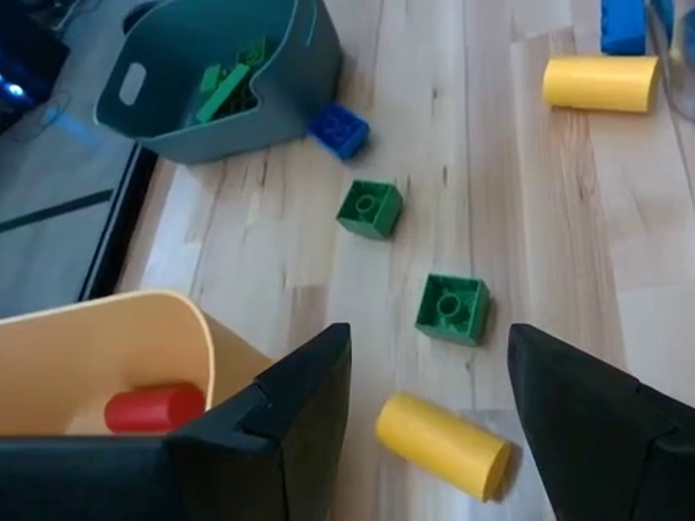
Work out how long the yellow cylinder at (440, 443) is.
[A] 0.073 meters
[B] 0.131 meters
[A]
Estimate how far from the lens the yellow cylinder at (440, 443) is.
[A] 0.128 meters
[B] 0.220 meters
[B]
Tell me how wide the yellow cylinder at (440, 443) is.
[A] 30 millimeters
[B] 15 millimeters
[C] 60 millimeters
[A]
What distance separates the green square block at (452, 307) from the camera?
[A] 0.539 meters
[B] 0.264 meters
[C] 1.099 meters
[B]
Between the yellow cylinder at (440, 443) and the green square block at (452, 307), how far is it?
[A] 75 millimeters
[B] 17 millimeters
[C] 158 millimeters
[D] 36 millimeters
[A]
